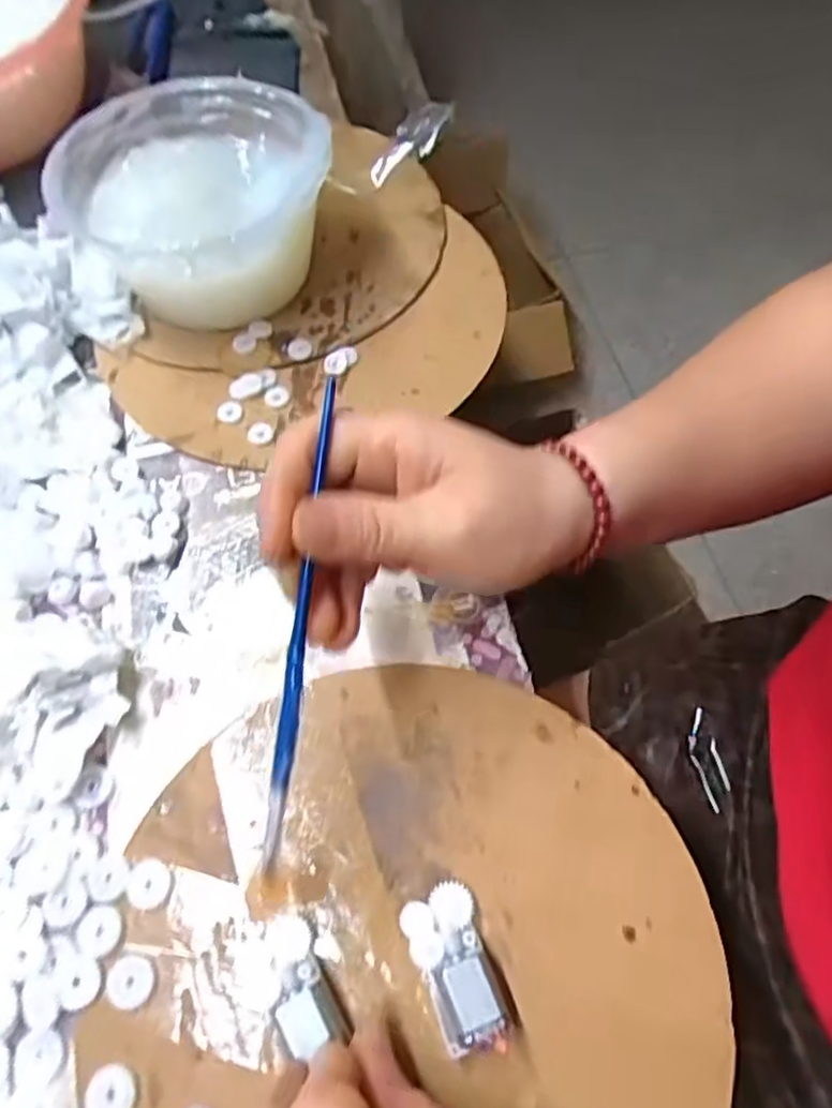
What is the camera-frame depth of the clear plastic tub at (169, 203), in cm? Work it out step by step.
Edges: (41, 175), (327, 175)
Real size across the line of sight ≈ 16.2 cm
Apparent size = 327 - 41 = 286 px
Focal length ≈ 720 px
Depth = focal length * real size / apparent size = 720 * 16.2 / 286 = 40.8 cm
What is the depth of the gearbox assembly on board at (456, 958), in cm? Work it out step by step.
Edges: (435, 885), (490, 1047)
Real size across the line of sight ≈ 6.0 cm
Apparent size = sqrt((490 - 435)^2 + (1047 - 885)^2) = 171 px
Depth = focal length * real size / apparent size = 720 * 6.0 / 171 = 25.3 cm
